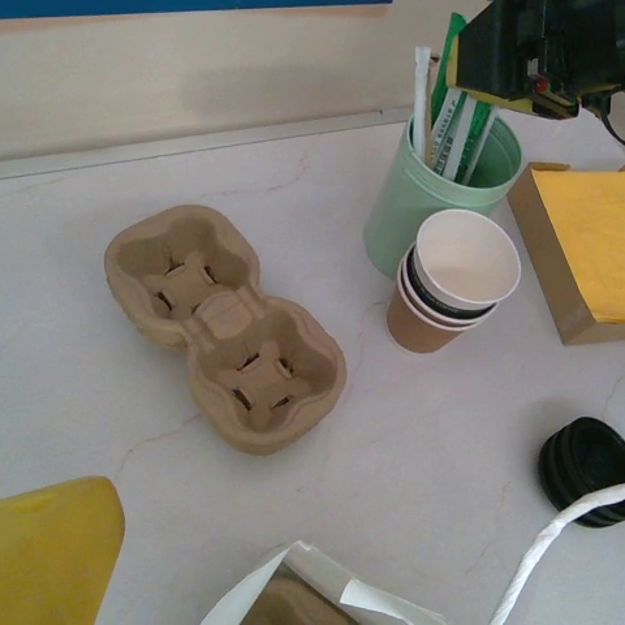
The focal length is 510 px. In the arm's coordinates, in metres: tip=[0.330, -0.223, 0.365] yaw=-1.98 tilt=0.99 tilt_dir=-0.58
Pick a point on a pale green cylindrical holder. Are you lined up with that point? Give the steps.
Pale green cylindrical holder: pixel (414, 194)
Spot straight below the gripper: (267, 575)
Offset right in the picture ≈ 0.090 m
Offset up in the picture ≈ 0.283 m
Picture right, in the arm's axes = (cos(yaw), sin(yaw)) = (cos(-1.98), sin(-1.98)) = (-0.398, -0.917)
Picture up, in the arm's axes = (-sin(yaw), cos(yaw)) = (0.917, -0.398)
Move = offset right × picture right + offset up × picture up = 0.090 × (-0.398, -0.917) + 0.283 × (0.917, -0.398) = (0.224, -0.195) m
New position = tip + move = (0.330, -0.223) + (0.224, -0.195) = (0.554, -0.418) m
Distance to move = √(0.224² + (-0.195)²) = 0.297 m
Lined up (within 0.02 m)? 0.297 ≥ 0.02, so no
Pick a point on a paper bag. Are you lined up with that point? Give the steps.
Paper bag: pixel (365, 604)
Spot straight below the gripper: (267, 575)
Offset right in the picture ≈ 0.028 m
Offset up in the picture ≈ -0.016 m
Picture right, in the arm's axes = (cos(yaw), sin(yaw)) = (cos(-1.98), sin(-1.98)) = (-0.398, -0.917)
Picture up, in the arm's axes = (-sin(yaw), cos(yaw)) = (0.917, -0.398)
Move = offset right × picture right + offset up × picture up = 0.028 × (-0.398, -0.917) + (-0.016) × (0.917, -0.398) = (-0.026, -0.019) m
New position = tip + move = (0.330, -0.223) + (-0.026, -0.019) = (0.304, -0.242) m
Distance to move = √((-0.026)² + (-0.019)²) = 0.032 m
Lined up (within 0.02 m)? 0.032 ≥ 0.02, so no
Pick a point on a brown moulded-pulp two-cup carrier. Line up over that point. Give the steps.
Brown moulded-pulp two-cup carrier: pixel (267, 370)
Spot straight below the gripper: (267, 575)
Offset right in the picture ≈ -0.014 m
Offset up in the picture ≈ 0.152 m
Picture right, in the arm's axes = (cos(yaw), sin(yaw)) = (cos(-1.98), sin(-1.98)) = (-0.398, -0.917)
Picture up, in the arm's axes = (-sin(yaw), cos(yaw)) = (0.917, -0.398)
Move = offset right × picture right + offset up × picture up = -0.014 × (-0.398, -0.917) + 0.152 × (0.917, -0.398) = (0.145, -0.048) m
New position = tip + move = (0.330, -0.223) + (0.145, -0.048) = (0.475, -0.271) m
Distance to move = √(0.145² + (-0.048)²) = 0.153 m
Lined up before the move (within 0.02 m)? 0.153 ≥ 0.02, so no
